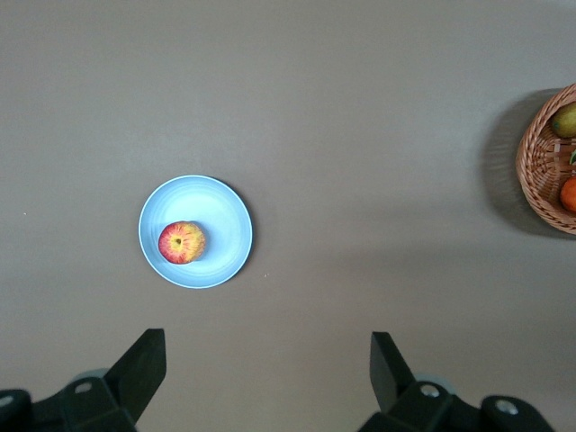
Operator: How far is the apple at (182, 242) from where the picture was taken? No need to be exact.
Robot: About 57 cm.
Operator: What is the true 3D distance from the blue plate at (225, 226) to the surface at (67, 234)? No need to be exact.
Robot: About 30 cm.
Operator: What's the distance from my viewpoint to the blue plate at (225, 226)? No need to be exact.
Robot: About 62 cm.
